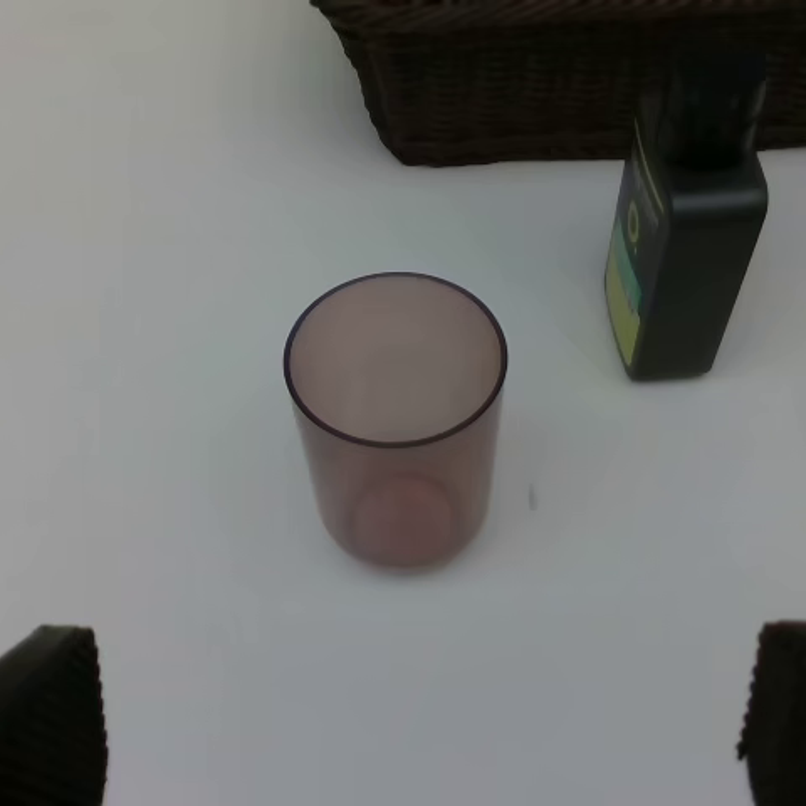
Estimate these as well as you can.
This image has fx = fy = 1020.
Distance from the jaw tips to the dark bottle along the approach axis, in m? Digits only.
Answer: 0.256
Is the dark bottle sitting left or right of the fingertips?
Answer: right
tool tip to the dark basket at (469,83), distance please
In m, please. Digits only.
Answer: 0.393
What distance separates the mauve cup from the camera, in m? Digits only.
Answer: 0.362
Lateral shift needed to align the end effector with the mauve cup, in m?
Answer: left by 0.003
